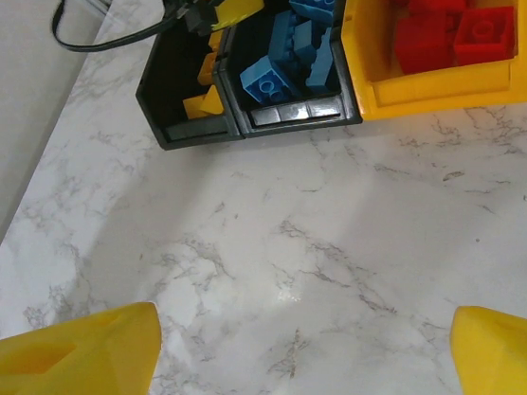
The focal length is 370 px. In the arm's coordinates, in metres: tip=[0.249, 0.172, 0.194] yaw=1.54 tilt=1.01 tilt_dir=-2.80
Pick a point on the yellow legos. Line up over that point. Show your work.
Yellow legos: at (208, 100)
Spot straight below the gripper: (450, 353)
Offset right in the picture ≈ -0.201 m
Offset up in the picture ≈ 0.248 m
Picture right, in the arm's axes = (cos(yaw), sin(yaw)) = (cos(1.54), sin(1.54)) = (0.031, 1.000)
Picture up, in the arm's axes = (-sin(yaw), cos(yaw)) = (-1.000, 0.031)
Move = offset right · picture right + offset up · picture up = -0.201 · (0.031, 1.000) + 0.248 · (-1.000, 0.031) = (-0.254, -0.193) m
Goal = tip + move = (0.249, 0.172) + (-0.254, -0.193) = (-0.005, -0.021) m
Length of the move = √((-0.254)² + (-0.193)²) = 0.319 m
Already lined up (within 0.02 m)? 0.319 ≥ 0.02, so no
